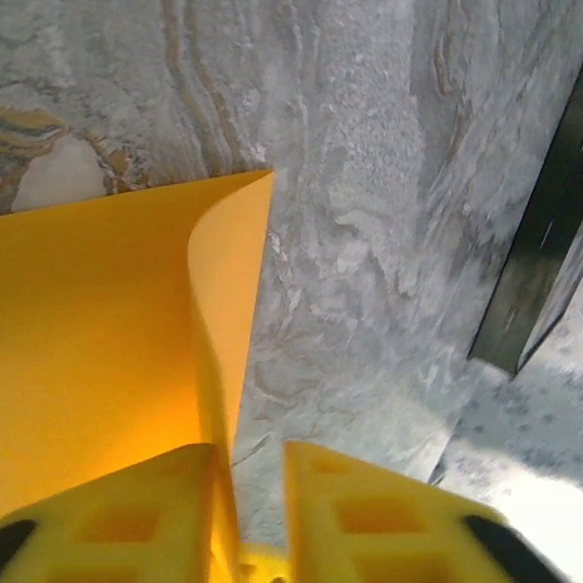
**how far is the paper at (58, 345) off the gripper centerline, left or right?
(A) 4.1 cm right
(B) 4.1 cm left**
B

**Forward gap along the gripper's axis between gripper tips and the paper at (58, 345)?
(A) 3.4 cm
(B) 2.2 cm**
B

